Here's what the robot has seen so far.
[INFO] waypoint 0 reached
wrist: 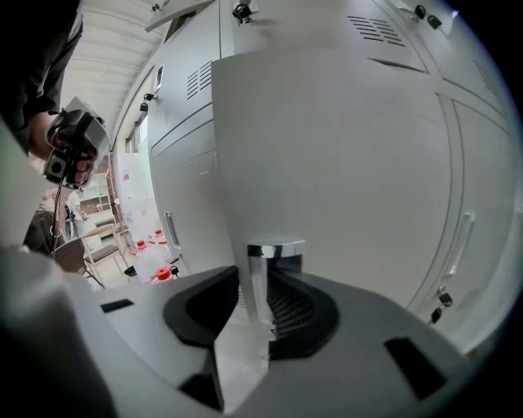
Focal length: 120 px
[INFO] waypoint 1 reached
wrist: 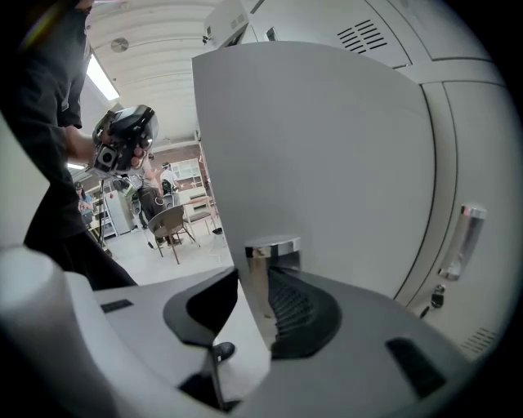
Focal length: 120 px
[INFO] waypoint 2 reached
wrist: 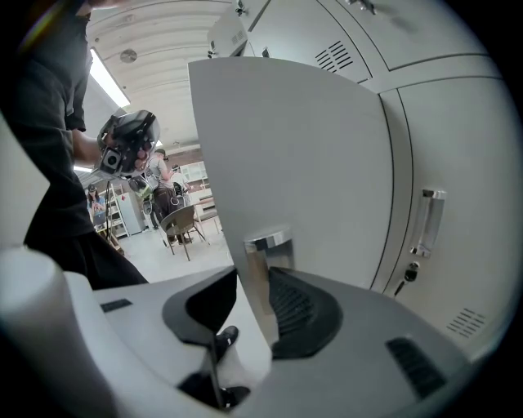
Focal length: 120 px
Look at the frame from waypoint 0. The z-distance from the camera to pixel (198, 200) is 20.8 centimetres.
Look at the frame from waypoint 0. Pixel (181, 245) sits 28.5 centimetres from the camera.
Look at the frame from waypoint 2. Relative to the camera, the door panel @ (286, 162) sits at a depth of 9.2 centimetres.
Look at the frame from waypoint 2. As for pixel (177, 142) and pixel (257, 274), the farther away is pixel (177, 142).
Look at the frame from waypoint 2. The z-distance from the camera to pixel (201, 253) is 155.4 centimetres.
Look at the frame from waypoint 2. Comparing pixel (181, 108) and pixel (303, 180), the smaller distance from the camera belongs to pixel (303, 180).
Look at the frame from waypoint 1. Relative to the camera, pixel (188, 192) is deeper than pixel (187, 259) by 264.7 centimetres.
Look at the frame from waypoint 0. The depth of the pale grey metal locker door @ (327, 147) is 8.7 centimetres.
